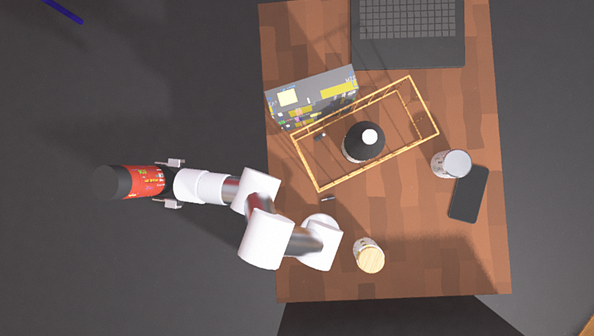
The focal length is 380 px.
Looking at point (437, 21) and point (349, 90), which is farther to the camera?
point (437, 21)

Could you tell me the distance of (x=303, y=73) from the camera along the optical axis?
1.097m

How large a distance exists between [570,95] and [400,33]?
3.602ft

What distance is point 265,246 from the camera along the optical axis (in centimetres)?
71.7

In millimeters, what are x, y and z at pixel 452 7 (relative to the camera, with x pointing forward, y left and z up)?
(1059, -434, 448)

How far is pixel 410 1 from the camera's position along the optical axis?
106.7 centimetres

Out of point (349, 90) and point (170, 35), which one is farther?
point (170, 35)

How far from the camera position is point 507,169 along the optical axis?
1.686 m

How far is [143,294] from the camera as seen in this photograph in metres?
1.786

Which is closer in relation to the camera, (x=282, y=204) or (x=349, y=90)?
(x=349, y=90)

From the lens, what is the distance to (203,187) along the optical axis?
85.6 cm

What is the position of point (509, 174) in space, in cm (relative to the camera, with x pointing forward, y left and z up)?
(168.4, -94.5, -2.8)

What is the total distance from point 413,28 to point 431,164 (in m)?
0.386

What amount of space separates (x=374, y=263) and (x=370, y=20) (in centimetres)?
67.2

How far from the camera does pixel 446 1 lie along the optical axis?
1.060 meters

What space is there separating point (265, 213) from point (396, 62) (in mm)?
607

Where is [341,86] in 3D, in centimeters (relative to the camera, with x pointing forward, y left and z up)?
(79.4, -9.2, 17.1)

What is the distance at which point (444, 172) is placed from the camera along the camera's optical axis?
0.965 m

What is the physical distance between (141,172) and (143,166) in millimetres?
35

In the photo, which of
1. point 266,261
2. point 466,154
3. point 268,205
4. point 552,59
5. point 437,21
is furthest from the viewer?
point 552,59

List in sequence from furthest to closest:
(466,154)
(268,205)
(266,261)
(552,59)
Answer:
(552,59) → (466,154) → (268,205) → (266,261)

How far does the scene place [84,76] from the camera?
1.829m

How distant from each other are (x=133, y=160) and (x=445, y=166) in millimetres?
1438
